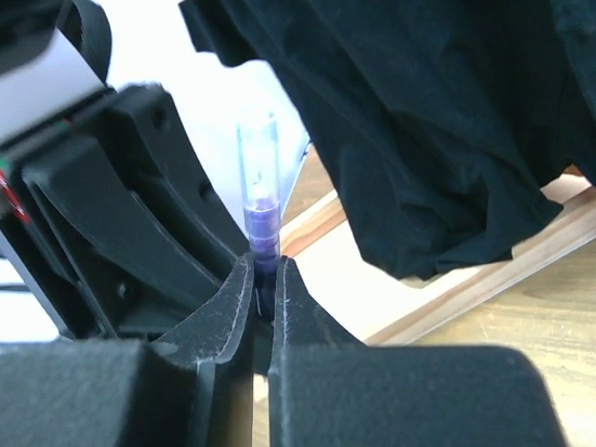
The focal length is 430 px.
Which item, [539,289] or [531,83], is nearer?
[531,83]

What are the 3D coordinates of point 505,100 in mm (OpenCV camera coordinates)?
(141, -84, 289)

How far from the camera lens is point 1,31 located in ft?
0.355

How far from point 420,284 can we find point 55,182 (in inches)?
16.26

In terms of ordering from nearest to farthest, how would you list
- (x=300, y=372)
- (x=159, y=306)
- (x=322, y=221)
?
1. (x=300, y=372)
2. (x=159, y=306)
3. (x=322, y=221)

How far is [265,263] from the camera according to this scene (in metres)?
0.132

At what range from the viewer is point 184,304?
0.460 feet

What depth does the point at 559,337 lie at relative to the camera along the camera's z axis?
36.5 centimetres

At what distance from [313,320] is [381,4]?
0.241 metres

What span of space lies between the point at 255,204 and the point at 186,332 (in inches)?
1.68

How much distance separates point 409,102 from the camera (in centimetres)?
29.8

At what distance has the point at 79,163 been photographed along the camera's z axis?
12.1 cm

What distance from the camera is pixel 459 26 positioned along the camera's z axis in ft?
0.841

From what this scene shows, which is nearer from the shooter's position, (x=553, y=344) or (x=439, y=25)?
(x=439, y=25)

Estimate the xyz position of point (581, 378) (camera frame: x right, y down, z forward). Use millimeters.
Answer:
(224, 123, 341)

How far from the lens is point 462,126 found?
0.293 meters

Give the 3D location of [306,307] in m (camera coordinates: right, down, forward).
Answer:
(0.002, 0.020, 0.099)

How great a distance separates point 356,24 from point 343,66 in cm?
6.0

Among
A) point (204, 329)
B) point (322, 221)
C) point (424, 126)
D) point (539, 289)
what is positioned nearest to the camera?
point (204, 329)

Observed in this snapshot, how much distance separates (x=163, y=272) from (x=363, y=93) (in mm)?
264

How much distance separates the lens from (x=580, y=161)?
30.7 centimetres

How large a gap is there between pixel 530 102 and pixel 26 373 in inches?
12.82

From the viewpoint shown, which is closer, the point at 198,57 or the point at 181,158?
the point at 181,158
